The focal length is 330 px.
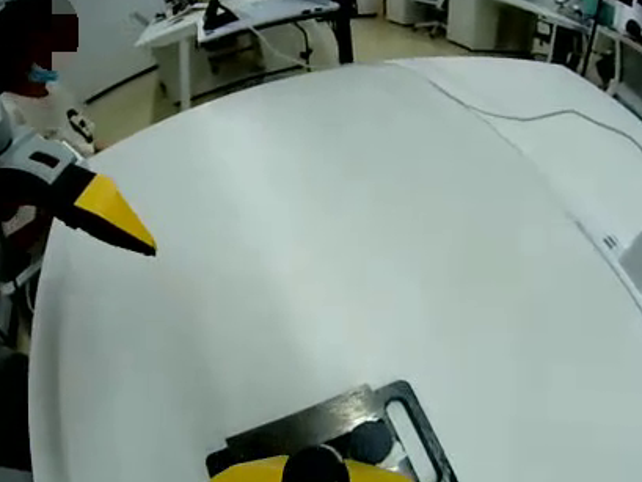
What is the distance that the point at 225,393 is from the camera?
196mm

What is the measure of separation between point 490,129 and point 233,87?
99.75 inches

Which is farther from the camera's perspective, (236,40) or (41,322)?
(236,40)

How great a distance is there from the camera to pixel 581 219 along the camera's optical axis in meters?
0.28

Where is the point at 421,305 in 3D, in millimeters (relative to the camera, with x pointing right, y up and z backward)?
(73, -45, -229)

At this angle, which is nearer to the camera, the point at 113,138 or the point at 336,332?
the point at 336,332

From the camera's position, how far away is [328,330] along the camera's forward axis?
0.22 metres

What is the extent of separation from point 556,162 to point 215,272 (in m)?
0.42

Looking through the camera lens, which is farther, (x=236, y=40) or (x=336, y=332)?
(x=236, y=40)

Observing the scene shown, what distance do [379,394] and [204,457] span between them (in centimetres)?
11.9

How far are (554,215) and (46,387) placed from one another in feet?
1.70

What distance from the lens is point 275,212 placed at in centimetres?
30.4

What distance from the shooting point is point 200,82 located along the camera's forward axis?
235.2 centimetres

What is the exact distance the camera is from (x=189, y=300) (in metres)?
0.25

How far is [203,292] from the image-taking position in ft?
0.83

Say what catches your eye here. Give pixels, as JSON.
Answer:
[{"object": "dark rubber stopper", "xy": [316, 470]}]

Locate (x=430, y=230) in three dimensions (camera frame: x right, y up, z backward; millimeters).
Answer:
(94, 12, -276)

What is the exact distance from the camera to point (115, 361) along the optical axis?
0.22 meters
